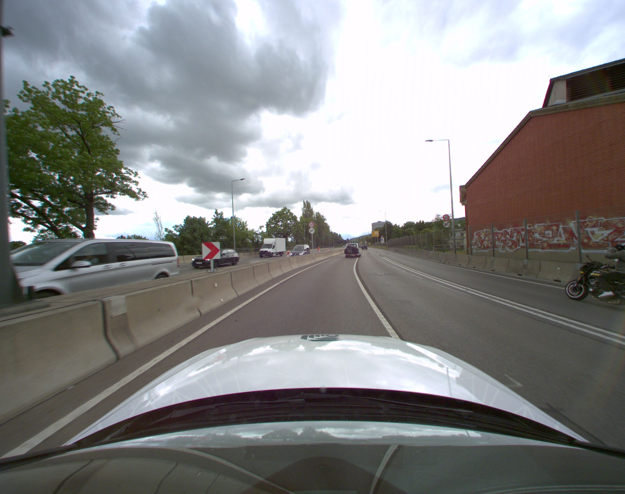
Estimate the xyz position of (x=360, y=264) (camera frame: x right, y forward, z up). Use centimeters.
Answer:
(352, 1890, -155)

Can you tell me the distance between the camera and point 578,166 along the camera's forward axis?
36.4ft

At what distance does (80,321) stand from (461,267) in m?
18.6

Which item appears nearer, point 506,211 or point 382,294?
point 382,294

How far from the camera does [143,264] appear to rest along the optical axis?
7477 millimetres

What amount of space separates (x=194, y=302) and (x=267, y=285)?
4040 mm

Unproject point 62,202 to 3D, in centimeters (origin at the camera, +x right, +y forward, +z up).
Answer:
(-2227, 2050, 369)

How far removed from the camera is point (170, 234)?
34.3 metres

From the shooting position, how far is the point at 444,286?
8.95 meters

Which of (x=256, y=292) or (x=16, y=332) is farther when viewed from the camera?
(x=256, y=292)

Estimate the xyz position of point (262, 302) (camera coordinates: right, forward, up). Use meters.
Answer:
(-1.54, 6.57, -1.57)

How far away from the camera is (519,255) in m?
14.7

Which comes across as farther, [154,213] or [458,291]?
[154,213]

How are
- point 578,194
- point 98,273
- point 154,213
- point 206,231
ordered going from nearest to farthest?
1. point 98,273
2. point 578,194
3. point 154,213
4. point 206,231

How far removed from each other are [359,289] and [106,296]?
680cm

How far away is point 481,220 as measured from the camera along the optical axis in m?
18.0

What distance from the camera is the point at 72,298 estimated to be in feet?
10.9

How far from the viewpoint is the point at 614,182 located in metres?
9.73

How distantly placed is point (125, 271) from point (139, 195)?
1918 cm

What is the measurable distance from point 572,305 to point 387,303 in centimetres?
466

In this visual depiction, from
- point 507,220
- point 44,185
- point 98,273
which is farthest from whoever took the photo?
point 44,185

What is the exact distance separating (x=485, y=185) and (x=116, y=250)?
21691mm

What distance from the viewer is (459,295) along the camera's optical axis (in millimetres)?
7381
